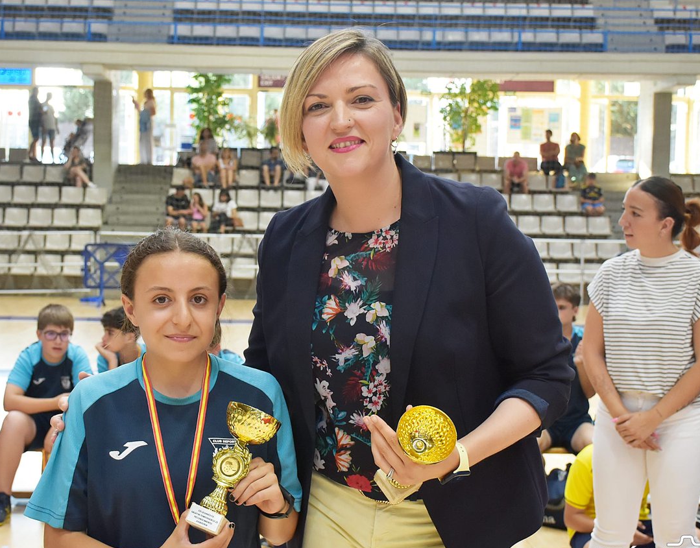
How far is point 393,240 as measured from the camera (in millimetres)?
1526

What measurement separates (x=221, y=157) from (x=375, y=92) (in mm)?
14518

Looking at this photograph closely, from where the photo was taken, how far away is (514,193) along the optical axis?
1555 cm

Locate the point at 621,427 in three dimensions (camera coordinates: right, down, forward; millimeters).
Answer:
(860, 486, 2571)

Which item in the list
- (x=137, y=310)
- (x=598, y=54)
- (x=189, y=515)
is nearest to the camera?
(x=189, y=515)

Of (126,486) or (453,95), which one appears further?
(453,95)

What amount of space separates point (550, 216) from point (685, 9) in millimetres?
7000

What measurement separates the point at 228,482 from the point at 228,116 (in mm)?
17847

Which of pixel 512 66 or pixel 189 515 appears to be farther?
pixel 512 66

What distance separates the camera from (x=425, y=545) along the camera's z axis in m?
1.49

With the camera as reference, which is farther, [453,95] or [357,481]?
[453,95]

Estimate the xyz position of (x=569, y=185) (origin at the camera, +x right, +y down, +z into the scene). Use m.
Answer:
(4.45, -1.78, 16.44)

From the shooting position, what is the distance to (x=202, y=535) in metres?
1.51

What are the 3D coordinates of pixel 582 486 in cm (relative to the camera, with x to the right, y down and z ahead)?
(105, 96, 365)

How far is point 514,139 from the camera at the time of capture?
2308 centimetres

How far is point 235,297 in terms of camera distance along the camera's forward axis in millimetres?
13696

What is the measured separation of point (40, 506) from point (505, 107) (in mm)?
22826

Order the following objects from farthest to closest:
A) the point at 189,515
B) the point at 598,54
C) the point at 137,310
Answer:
1. the point at 598,54
2. the point at 137,310
3. the point at 189,515

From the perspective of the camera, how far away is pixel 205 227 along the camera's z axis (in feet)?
44.3

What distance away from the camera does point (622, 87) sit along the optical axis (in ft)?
76.0

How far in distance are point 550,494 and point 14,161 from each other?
50.1 feet

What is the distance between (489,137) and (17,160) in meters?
12.7

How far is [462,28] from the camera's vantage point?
694 inches
